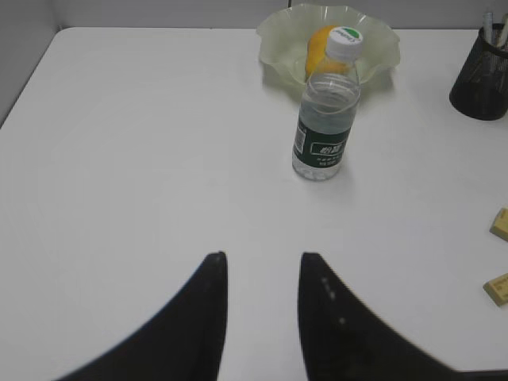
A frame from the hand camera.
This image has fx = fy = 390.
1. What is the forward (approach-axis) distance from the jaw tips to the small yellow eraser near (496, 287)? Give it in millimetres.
204 mm.
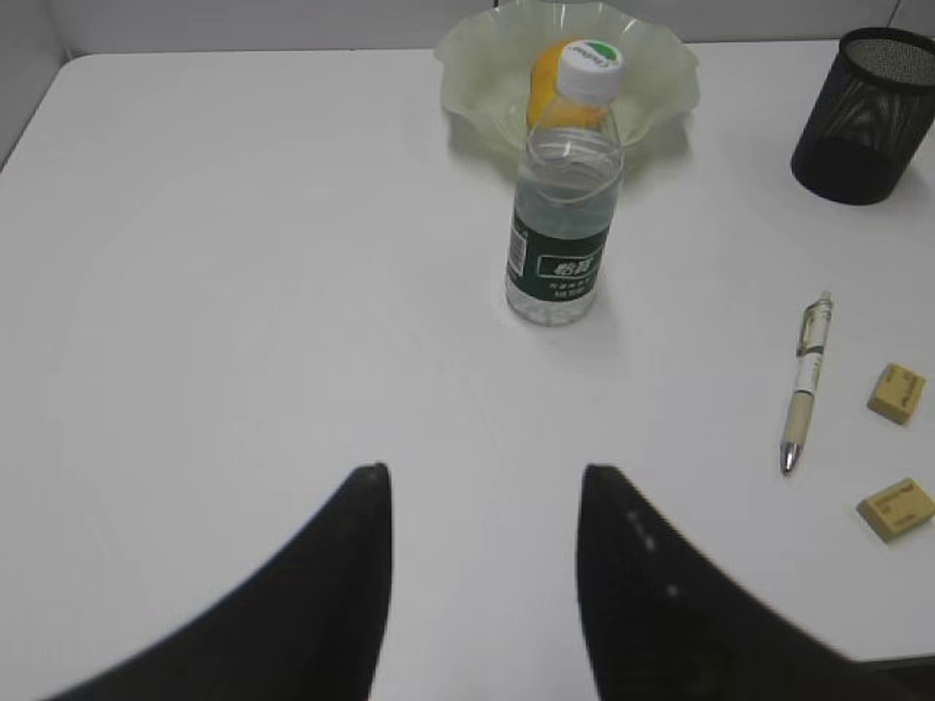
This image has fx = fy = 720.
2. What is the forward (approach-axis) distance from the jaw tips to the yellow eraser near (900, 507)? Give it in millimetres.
208 mm.
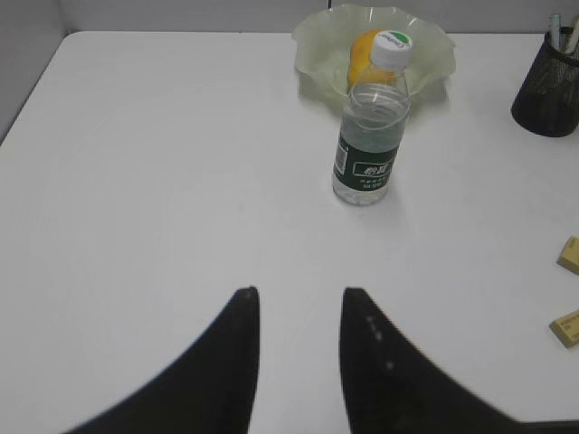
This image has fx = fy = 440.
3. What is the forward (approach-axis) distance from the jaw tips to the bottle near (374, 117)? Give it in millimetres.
277 mm.
